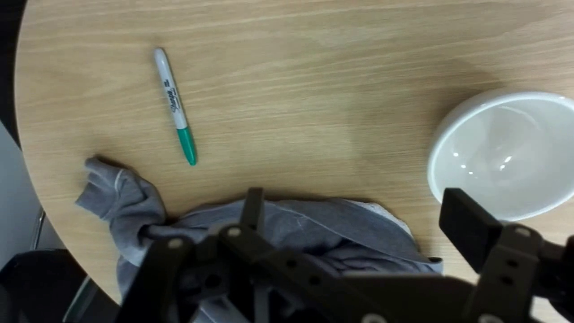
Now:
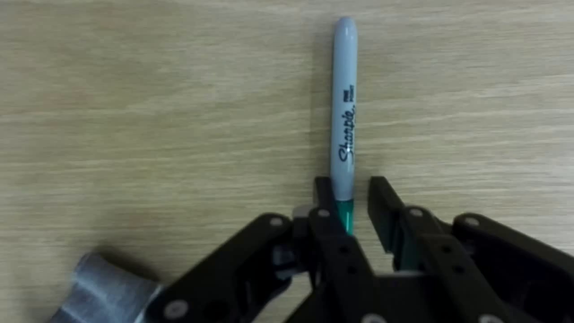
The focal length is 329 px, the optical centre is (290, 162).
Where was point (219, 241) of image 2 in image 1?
[143, 149]
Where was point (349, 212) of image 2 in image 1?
[185, 133]
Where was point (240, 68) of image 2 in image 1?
[124, 72]
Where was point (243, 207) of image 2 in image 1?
[148, 133]
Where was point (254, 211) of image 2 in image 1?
[153, 135]
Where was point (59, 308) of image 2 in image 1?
[88, 181]
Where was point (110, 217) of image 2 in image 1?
[95, 141]
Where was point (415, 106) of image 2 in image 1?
[204, 82]
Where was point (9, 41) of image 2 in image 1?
[28, 70]
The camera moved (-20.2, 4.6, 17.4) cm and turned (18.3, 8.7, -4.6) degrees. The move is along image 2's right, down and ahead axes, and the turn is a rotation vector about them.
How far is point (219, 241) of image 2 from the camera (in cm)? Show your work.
Same point in image 1: (143, 149)
Lens distortion: small
Without the rotation = (143, 149) rotated by (-18.3, -8.7, 4.6) degrees = (68, 245)
Parallax in x = 68 - 219 = -151 px
Pixels from centre = 68 - 290 = -222 px
Depth = (focal length * move right - pixels from centre * move ahead) / parallax = (329 * (-20.2) - (-222) * 17.4) / (-151) = (-6645.8 - (-3862.8)) / (-151) = -2783 / (-151) = 18.4 cm
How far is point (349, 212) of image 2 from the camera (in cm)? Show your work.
Same point in image 1: (185, 133)
Lens distortion: small
Without the rotation = (185, 133) rotated by (-18.3, -8.7, 4.6) degrees = (122, 230)
Parallax in x = 122 - 349 = -227 px
Pixels from centre = 122 - 290 = -168 px
Depth = (focal length * move right - pixels from centre * move ahead) / parallax = (329 * (-20.2) - (-168) * 17.4) / (-227) = (-6645.8 - (-2923.2)) / (-227) = -3722.6 / (-227) = 16.4 cm
